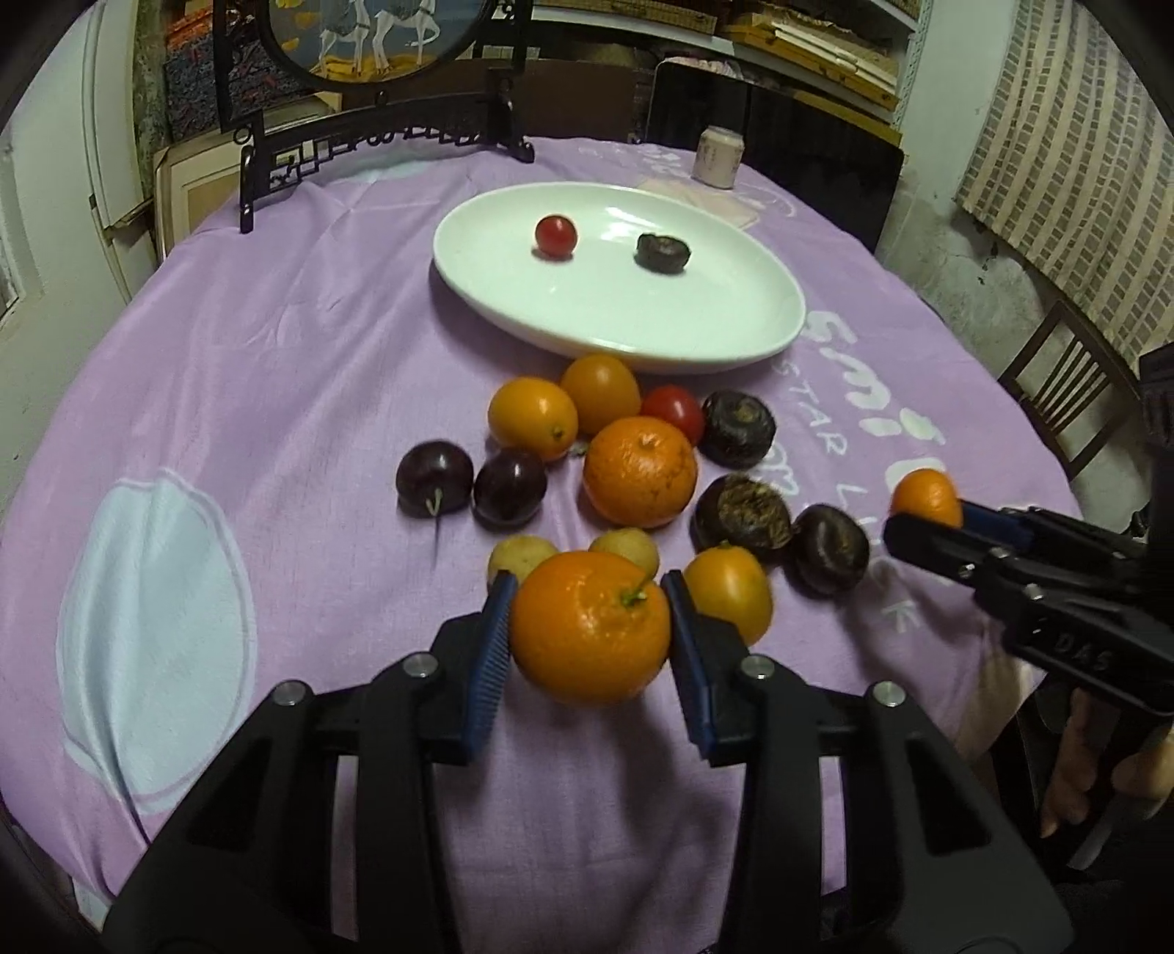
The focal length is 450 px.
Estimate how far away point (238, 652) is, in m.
0.117
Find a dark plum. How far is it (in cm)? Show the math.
Pixel: (434, 475)
Edges: (434, 440), (434, 517)
Size in pixels = 517 - 440 = 77 px
Physical size ~ 2.9 cm
Distance = focal length * physical size / size in pixels = 450 * 2.9 / 77 = 16.9 cm
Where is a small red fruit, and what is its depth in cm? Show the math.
Pixel: (666, 402)
Edges: (649, 393), (703, 426)
Size in pixels = sqrt((703 - 649)**2 + (426 - 393)**2) = 63 px
Physical size ~ 2.9 cm
Distance = focal length * physical size / size in pixels = 450 * 2.9 / 63 = 20.7 cm
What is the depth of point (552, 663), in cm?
9.1
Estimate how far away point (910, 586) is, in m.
0.177
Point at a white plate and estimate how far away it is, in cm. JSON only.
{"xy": [735, 306], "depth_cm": 29.8}
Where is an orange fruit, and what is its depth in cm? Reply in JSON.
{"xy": [588, 621], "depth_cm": 9.2}
